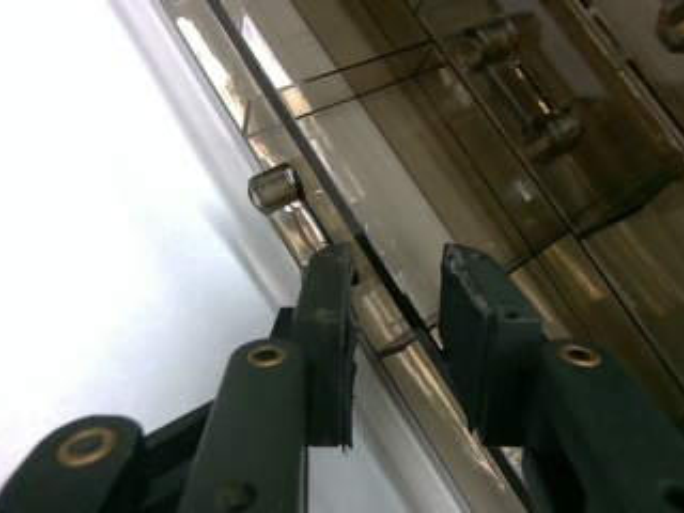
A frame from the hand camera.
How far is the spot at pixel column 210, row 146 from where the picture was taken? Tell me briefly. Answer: 112 millimetres.
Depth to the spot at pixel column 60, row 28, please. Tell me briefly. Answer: 128 millimetres, roughly.
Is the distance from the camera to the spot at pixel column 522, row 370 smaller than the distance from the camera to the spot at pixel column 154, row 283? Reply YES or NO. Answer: YES
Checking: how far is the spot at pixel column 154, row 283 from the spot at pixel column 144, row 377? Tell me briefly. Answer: Close to 22 millimetres.
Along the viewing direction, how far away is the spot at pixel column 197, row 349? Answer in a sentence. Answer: It's about 112 millimetres away.
